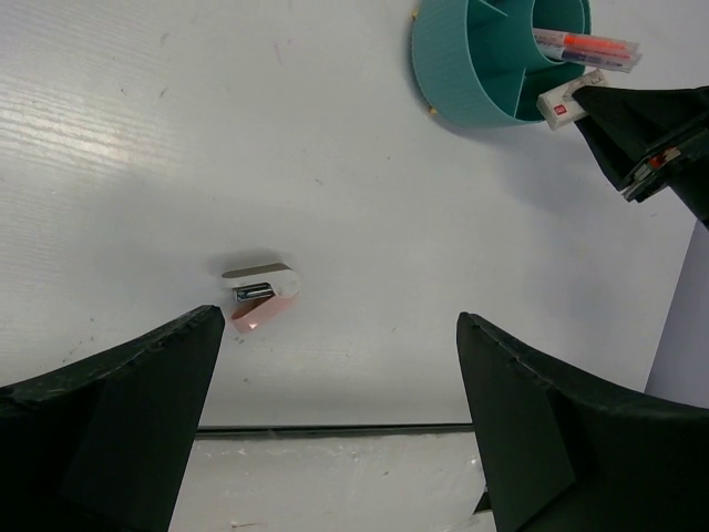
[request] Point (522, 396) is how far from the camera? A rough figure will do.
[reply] Looks like 9 cm.
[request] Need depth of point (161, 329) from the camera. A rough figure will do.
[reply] About 12 cm from the camera.
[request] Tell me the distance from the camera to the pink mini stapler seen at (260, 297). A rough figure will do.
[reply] About 37 cm.
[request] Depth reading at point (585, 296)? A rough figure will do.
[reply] Point (585, 296) sits about 61 cm away.
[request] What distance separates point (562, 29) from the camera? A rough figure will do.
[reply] 37 cm or so.
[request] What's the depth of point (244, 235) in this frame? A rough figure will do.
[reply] Close to 38 cm.
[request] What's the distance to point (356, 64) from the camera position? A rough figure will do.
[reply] Point (356, 64) sits about 39 cm away.
